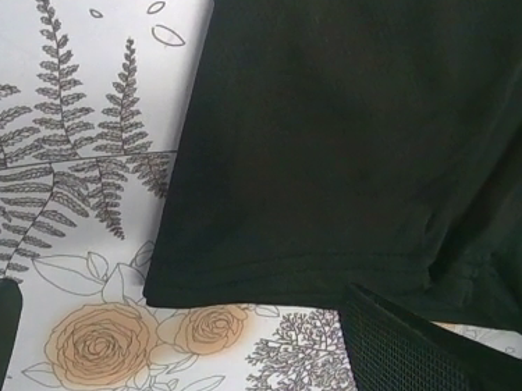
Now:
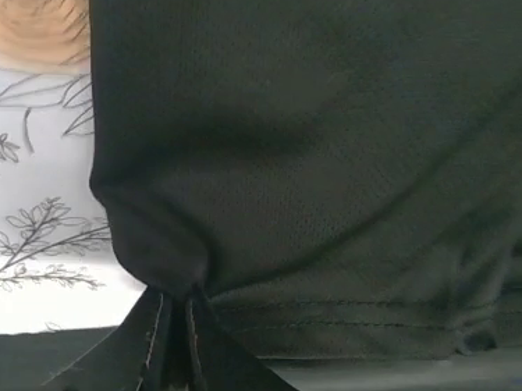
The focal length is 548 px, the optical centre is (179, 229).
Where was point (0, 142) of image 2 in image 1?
out of view
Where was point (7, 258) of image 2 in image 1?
out of view
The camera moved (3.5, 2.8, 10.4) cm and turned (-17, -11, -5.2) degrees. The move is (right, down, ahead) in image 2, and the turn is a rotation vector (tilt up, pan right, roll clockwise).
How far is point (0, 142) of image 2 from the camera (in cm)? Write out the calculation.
Match in image 1: out of view, so can't triangulate
Depth ≈ 12.3 cm
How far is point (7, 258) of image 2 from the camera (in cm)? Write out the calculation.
Match in image 1: out of view, so can't triangulate
Depth ≈ 15.1 cm
